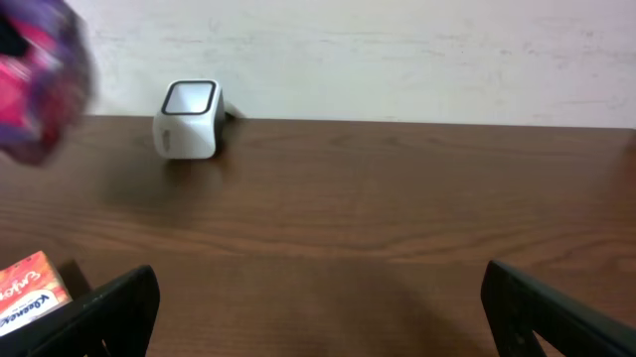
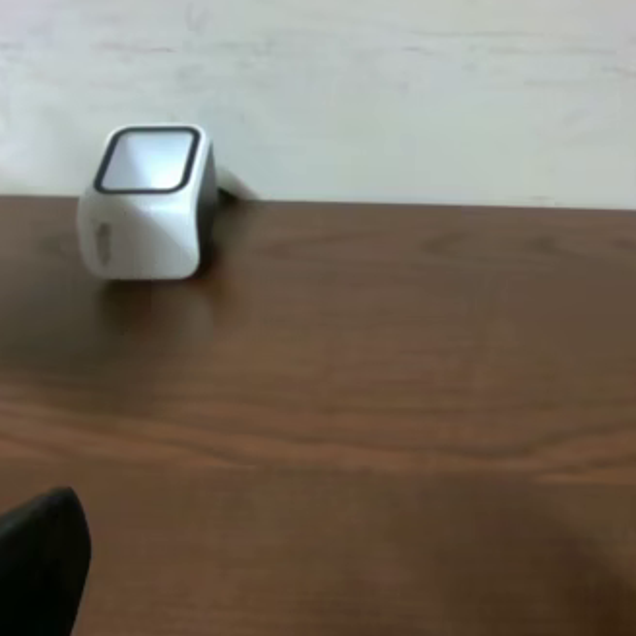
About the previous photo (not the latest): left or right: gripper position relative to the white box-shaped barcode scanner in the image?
Right
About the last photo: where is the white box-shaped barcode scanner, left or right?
Left
